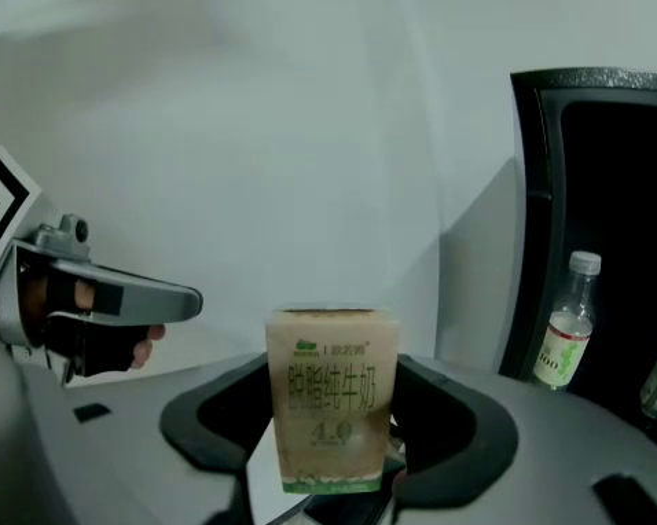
What's the distance from my viewpoint to the spot at pixel (187, 121), in cm? Answer: 23.2 cm.
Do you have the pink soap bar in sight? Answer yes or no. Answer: No.
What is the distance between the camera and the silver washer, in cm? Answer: I don't see the silver washer anywhere in the frame.
Depth order question: does the spot at pixel (268, 268) come after the beige milk carton going away from the camera? Answer yes or no. Answer: Yes.
